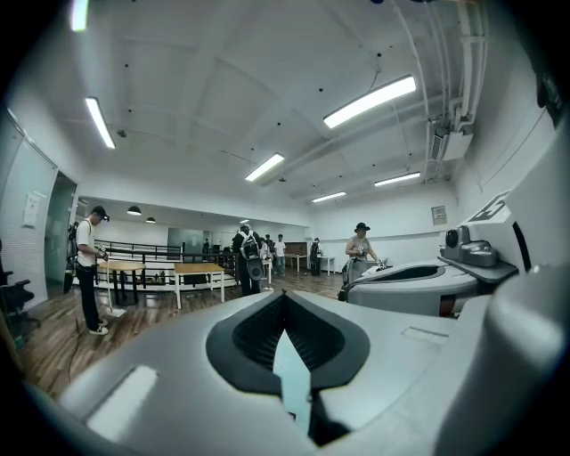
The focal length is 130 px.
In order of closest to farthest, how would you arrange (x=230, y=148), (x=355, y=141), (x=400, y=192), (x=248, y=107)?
(x=248, y=107) → (x=355, y=141) → (x=230, y=148) → (x=400, y=192)

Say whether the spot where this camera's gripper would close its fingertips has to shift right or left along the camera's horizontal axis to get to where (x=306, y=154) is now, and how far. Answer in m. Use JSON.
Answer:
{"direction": "right", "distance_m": 0.545}

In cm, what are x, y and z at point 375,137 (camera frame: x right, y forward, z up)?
(194.2, 222.4, 187.1)

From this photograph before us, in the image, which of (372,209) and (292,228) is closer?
(372,209)

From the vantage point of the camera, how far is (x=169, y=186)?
108.17 inches

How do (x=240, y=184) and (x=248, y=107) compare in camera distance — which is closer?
(x=248, y=107)

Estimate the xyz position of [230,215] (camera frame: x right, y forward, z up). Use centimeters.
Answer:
(-160.3, 384.8, 31.2)

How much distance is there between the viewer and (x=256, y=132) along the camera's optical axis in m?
2.48

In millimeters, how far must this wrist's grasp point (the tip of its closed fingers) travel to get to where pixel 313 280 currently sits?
4781

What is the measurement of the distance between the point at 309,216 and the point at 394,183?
3.77m

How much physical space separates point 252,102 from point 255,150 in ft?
4.29

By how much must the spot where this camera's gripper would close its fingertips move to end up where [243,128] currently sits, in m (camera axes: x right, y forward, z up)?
(-0.839, 2.252, 2.057)

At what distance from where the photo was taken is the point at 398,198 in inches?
146.31

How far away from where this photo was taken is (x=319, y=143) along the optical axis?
9.041ft

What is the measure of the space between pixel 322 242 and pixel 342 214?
1510mm

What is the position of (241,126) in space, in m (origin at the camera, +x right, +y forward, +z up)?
(-0.858, 2.315, 2.016)

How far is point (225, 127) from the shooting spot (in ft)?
7.52

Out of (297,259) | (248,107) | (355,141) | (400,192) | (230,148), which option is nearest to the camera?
(248,107)

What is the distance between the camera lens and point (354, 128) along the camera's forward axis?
215.0 centimetres

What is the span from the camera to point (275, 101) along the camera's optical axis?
1.78m

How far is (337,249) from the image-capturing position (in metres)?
5.31

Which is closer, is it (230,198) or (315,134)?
(315,134)

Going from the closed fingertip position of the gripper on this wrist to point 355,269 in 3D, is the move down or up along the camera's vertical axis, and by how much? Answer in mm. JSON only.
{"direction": "down", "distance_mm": 713}

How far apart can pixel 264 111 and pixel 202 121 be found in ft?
4.19

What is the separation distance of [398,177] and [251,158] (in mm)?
3843

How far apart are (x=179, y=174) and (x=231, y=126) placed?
1.92 m

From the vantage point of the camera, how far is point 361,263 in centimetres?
210.4
